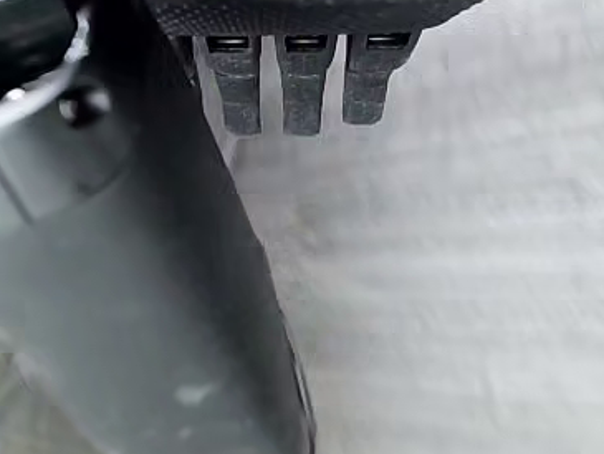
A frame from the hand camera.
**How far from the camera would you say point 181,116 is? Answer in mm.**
59

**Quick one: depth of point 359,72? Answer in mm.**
135

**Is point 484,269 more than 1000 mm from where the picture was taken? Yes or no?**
No

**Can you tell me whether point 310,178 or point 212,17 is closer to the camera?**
point 212,17

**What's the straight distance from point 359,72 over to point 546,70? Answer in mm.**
561

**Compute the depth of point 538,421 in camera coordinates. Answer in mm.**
601

